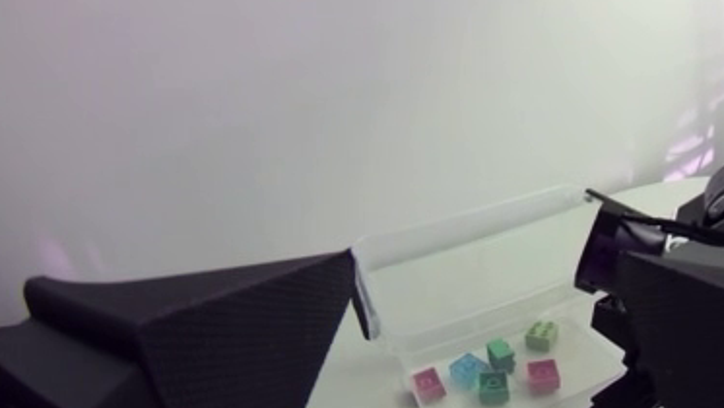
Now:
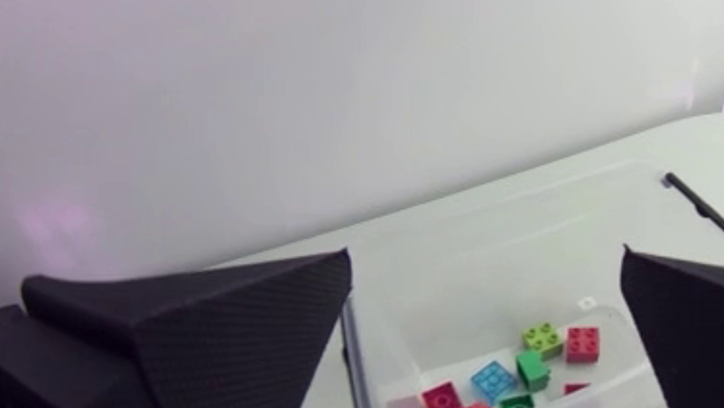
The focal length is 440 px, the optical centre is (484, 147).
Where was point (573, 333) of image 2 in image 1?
[533, 326]
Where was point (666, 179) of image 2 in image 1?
[589, 190]
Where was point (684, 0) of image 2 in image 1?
[614, 87]
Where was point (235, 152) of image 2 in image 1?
[252, 204]
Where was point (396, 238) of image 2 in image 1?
[393, 233]
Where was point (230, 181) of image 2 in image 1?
[244, 229]
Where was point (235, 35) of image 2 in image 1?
[262, 107]
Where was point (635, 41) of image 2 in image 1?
[575, 123]
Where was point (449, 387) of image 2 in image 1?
[432, 372]
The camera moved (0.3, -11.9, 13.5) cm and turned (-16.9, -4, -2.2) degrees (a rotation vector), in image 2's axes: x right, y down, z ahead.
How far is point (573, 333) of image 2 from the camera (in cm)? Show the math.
Same point in image 1: (533, 326)
Lens distortion: too large to triangulate
Depth: about 40.4 cm
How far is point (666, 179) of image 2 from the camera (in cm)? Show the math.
Same point in image 1: (589, 190)
Lens distortion: too large to triangulate
Depth: about 35.1 cm
